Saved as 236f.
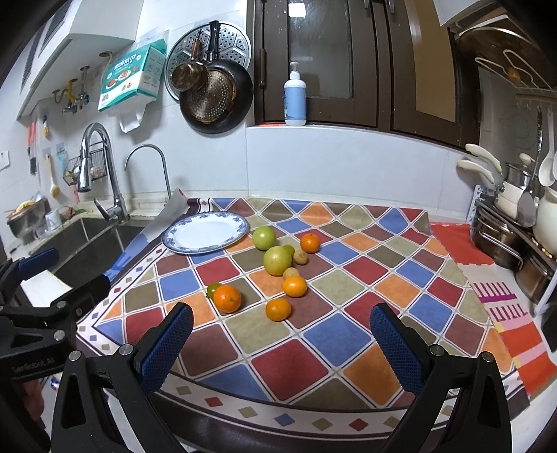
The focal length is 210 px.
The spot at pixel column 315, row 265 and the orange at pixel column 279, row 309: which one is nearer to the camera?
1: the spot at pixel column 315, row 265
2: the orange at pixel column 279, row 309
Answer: 2
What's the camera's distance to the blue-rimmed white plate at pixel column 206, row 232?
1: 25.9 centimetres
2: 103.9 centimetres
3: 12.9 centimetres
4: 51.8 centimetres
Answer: 4
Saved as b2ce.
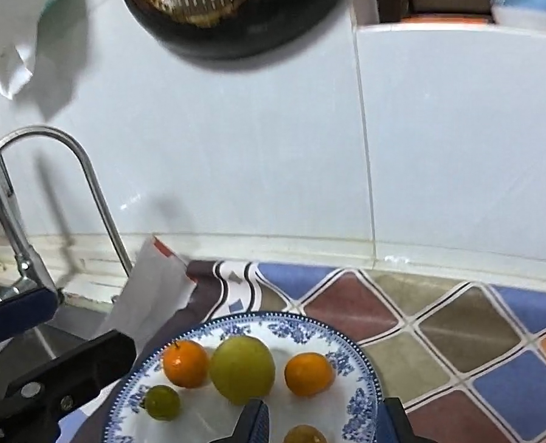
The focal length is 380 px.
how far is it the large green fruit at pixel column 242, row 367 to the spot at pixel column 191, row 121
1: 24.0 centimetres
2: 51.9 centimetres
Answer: 1
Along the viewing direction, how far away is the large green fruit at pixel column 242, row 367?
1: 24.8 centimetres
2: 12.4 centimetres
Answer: 1
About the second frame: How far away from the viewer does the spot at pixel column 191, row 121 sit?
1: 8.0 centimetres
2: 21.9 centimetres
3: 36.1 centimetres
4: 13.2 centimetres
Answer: 3
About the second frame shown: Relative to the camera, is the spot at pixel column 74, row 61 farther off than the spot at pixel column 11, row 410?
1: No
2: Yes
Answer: 2
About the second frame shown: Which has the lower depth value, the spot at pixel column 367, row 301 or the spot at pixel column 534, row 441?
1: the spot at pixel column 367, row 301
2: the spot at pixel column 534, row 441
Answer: 2
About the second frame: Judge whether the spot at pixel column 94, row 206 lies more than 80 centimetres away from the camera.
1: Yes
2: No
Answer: 2
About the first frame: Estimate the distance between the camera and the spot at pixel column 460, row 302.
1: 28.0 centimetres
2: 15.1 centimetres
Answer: 1
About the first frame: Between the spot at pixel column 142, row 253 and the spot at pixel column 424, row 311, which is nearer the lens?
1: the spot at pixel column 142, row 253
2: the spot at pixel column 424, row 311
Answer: 2
